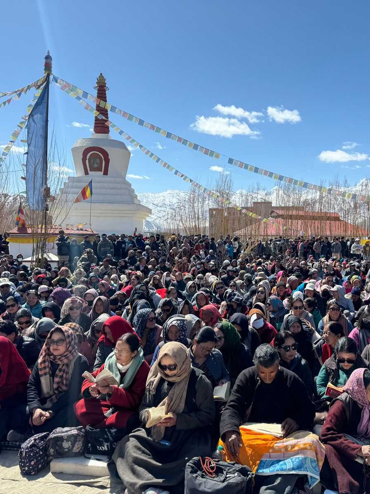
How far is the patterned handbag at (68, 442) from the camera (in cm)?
355.9
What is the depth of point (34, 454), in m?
3.482
